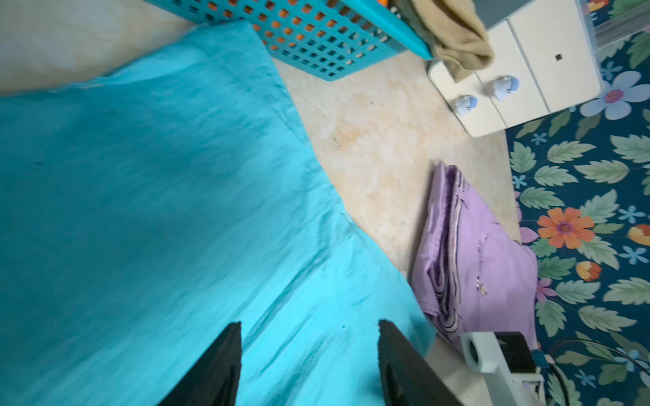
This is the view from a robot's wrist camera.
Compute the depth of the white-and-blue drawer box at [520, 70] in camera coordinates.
about 0.337 m
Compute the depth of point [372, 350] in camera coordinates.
about 0.220 m
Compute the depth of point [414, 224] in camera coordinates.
about 0.309 m
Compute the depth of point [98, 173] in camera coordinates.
about 0.127 m
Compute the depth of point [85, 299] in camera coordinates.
about 0.120 m
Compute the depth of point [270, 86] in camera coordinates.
about 0.191 m
